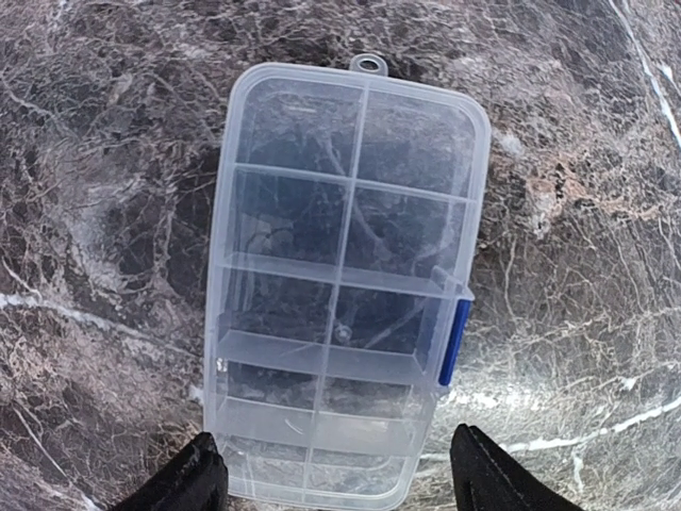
### In which direction and by how much should the end effector translate sideways to align with the blue latch at (453, 341)?
a. right by 0.029 m
b. left by 0.029 m
a.

### From the fingertips, how far forward (along the gripper axis) is the blue latch at (453, 341)?
a. 0.048 m
b. 0.011 m
c. 0.023 m
b.

### In the camera on the hand, the blue latch at (453, 341) is how much up or down from the gripper center line?
a. up by 0.030 m
b. down by 0.030 m
a.

